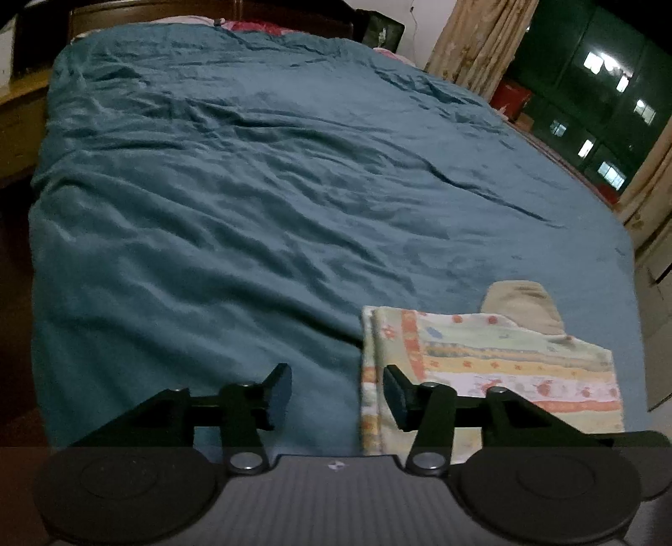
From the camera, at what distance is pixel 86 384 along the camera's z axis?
0.470ft

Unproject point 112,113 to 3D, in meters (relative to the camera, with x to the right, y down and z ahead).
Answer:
(-0.423, -0.342, 0.396)

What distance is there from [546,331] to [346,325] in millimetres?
215

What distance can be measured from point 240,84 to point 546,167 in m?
1.065

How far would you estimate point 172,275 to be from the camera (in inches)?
8.32

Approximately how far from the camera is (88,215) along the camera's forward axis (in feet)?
0.745

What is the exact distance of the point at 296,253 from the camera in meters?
0.278

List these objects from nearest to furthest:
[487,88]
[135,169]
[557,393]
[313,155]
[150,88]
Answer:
1. [557,393]
2. [135,169]
3. [313,155]
4. [150,88]
5. [487,88]

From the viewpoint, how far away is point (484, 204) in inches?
19.15

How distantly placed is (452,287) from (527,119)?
2834 mm

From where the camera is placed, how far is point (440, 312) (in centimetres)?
28.1

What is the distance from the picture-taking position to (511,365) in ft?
0.745

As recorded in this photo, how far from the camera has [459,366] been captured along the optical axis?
0.218 meters

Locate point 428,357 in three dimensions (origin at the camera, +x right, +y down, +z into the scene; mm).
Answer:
(66, 45, 217)

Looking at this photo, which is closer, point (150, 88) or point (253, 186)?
point (253, 186)

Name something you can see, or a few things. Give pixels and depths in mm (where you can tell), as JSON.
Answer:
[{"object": "teal bedspread", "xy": [251, 189], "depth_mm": 328}, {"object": "dark window", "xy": [588, 105]}, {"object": "red box", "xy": [510, 98], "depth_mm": 1830}, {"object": "beige garment", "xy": [523, 304], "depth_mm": 287}]

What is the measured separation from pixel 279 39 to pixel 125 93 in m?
1.059
